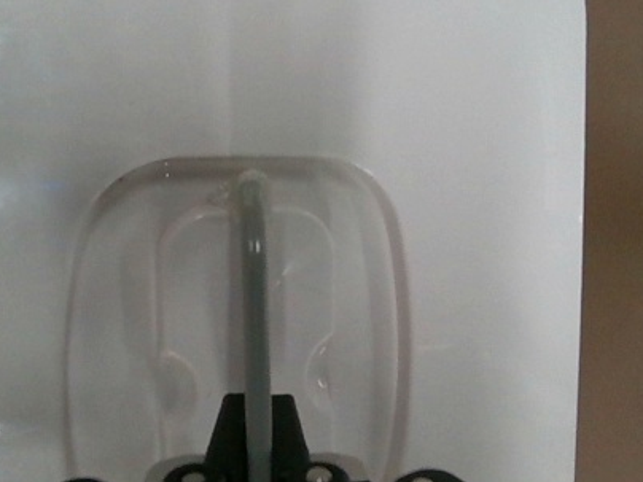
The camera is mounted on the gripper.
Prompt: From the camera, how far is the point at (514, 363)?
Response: about 199 mm

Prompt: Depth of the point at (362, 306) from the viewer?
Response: about 184 mm

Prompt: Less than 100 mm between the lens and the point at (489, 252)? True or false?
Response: false

